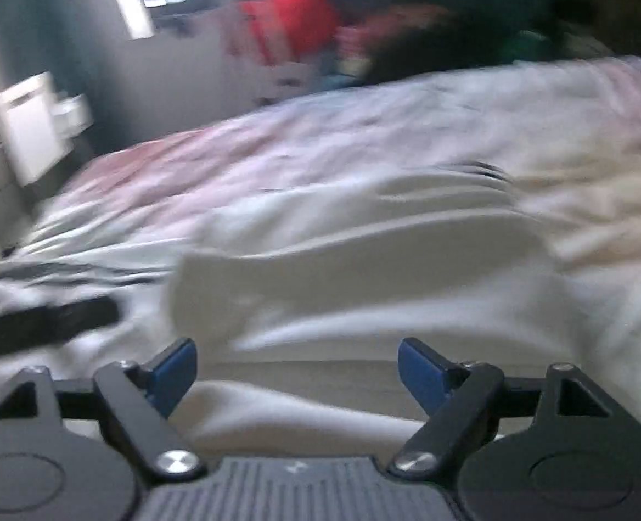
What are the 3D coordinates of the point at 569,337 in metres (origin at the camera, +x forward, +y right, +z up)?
(0.210, 0.150, -0.046)

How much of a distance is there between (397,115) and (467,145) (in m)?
0.142

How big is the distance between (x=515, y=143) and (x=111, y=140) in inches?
74.03

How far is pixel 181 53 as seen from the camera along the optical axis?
158.6 centimetres

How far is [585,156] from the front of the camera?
1.192ft

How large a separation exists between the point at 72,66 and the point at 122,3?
38.1 cm

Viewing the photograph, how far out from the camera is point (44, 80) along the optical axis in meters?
1.203

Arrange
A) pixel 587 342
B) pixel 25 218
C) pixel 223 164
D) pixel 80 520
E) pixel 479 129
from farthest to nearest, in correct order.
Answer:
1. pixel 25 218
2. pixel 223 164
3. pixel 479 129
4. pixel 587 342
5. pixel 80 520

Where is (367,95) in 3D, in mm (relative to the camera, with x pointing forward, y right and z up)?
(649, 81, 277)

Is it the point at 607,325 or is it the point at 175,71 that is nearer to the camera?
the point at 607,325

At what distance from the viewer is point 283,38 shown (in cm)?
117.8

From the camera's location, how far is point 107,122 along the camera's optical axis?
1.709 metres

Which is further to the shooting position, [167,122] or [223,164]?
[167,122]

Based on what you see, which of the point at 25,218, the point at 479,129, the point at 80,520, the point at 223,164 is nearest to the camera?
the point at 80,520

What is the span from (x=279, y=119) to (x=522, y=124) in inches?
15.01

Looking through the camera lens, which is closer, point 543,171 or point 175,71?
point 543,171

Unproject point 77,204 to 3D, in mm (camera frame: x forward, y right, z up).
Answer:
(601, -409, 94)

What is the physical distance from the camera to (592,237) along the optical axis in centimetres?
27.2

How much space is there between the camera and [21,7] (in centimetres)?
128.0

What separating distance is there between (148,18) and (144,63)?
21.7 centimetres

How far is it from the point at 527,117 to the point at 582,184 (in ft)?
0.567

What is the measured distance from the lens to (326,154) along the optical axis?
0.529 m

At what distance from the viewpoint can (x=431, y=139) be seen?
0.494 m
